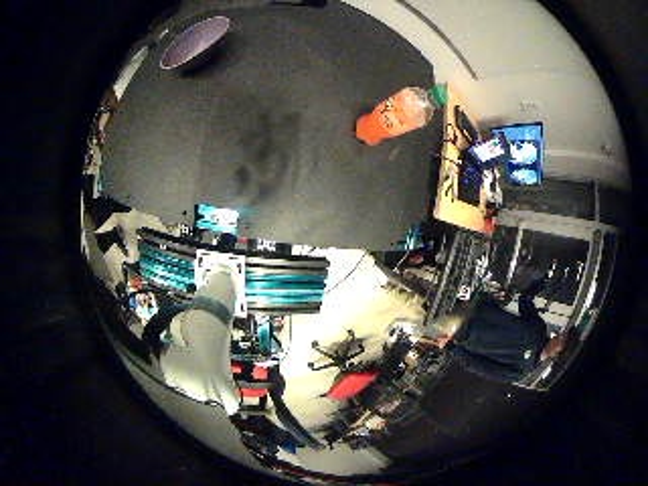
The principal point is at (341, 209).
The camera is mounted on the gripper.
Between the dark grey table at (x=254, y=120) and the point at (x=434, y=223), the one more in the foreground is the dark grey table at (x=254, y=120).
